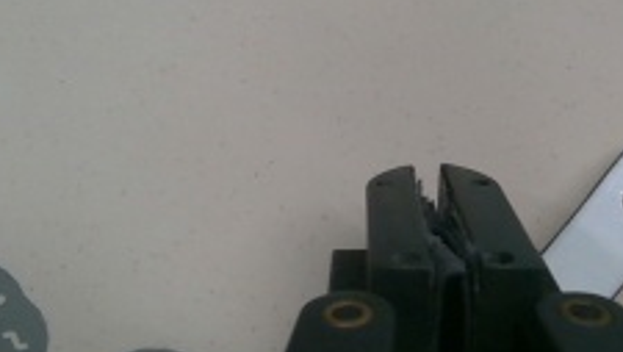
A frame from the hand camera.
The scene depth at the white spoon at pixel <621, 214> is 120 mm.
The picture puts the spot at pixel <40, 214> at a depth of 137 mm.
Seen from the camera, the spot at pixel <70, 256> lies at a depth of 132 mm.
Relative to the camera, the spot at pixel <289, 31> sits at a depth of 150 mm.
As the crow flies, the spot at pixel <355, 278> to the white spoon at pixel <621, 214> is 68 mm.
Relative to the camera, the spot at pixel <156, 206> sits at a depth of 134 mm.
